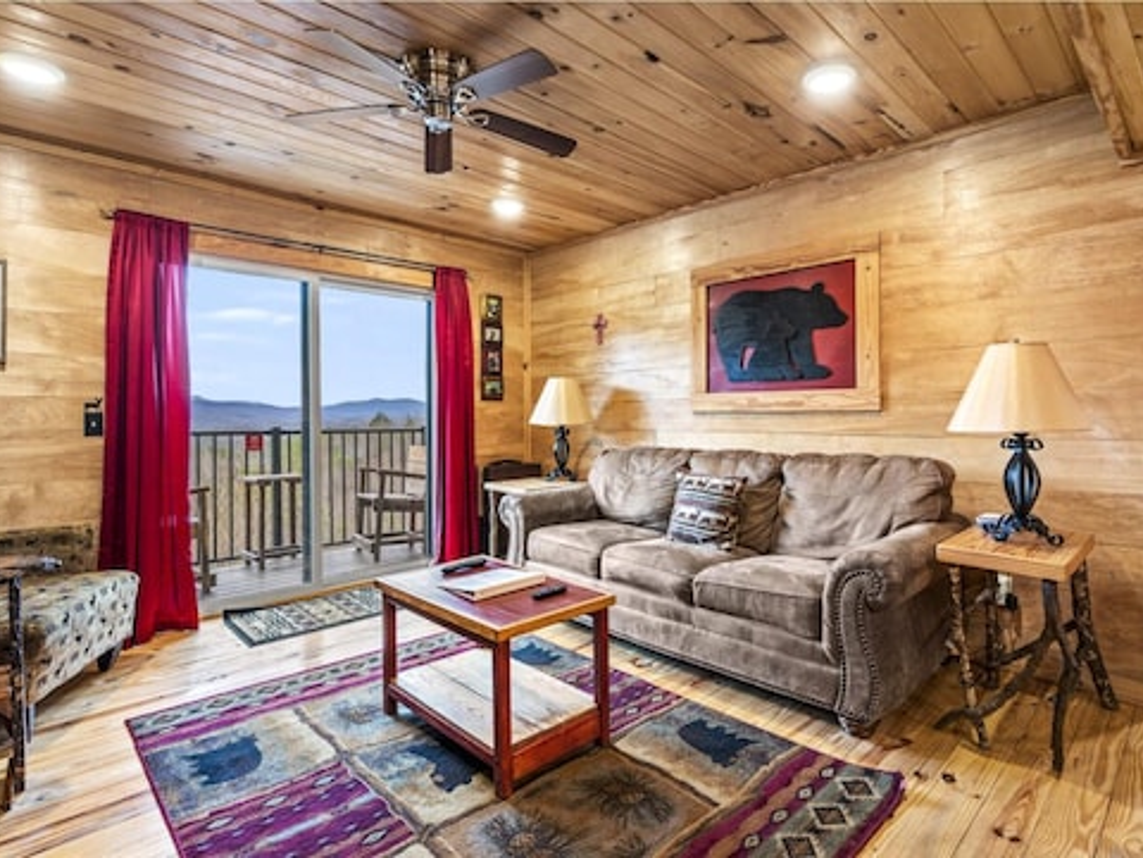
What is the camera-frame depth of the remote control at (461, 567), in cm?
266.8
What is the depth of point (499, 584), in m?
2.361
